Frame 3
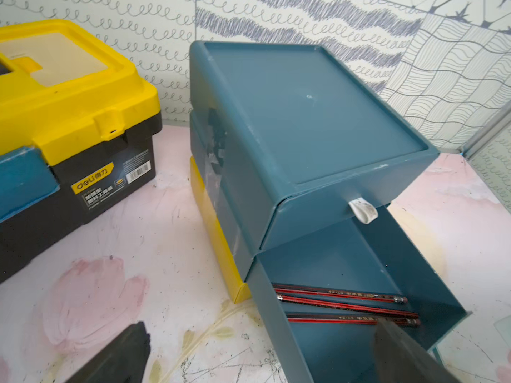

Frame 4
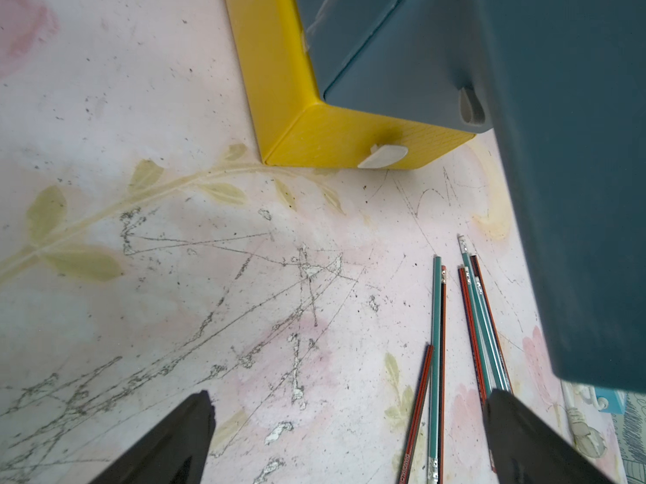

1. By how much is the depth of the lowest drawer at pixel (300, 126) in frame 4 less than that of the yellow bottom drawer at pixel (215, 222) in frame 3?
139 mm
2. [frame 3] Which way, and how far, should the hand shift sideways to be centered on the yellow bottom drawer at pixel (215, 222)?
58 mm to the left
